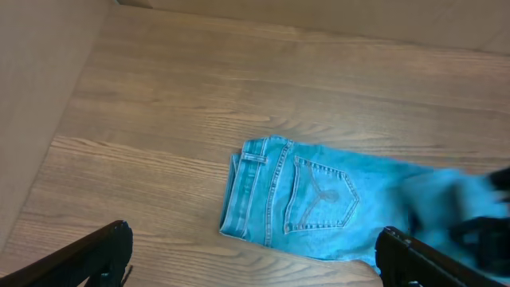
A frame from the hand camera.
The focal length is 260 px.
Operator: Does the back pocket located at (x=324, y=198) lie on the left-hand or right-hand side of the gripper?
Robot: Right
Operator: Camera view: the stitched waistband located at (x=247, y=162) left or right of the gripper?
Robot: Left
Operator: How deep is the stitched waistband located at (x=247, y=162) relative to the fingertips, in the gripper's pointing direction (centimeters)?
Robot: 39.3cm
Operator: How much more must the gripper move forward for its fingers to be level with the back pocket located at (x=324, y=198) (centimeters)?
Robot: 33.8cm
